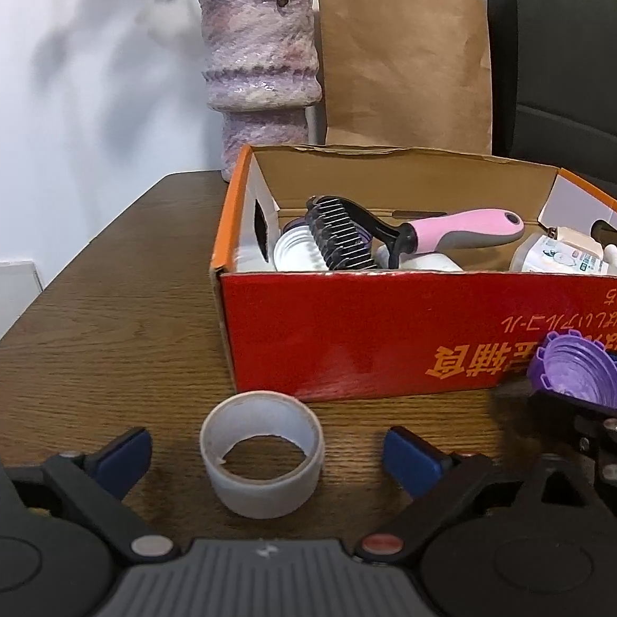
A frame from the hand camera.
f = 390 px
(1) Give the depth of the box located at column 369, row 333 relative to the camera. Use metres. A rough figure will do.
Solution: 0.15
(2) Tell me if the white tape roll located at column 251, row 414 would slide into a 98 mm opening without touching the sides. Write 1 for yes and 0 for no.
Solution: 1
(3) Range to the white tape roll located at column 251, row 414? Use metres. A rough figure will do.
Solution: 0.16
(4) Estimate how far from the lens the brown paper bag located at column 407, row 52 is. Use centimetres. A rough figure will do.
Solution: 34
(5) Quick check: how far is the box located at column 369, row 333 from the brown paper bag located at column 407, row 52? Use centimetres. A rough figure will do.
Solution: 39
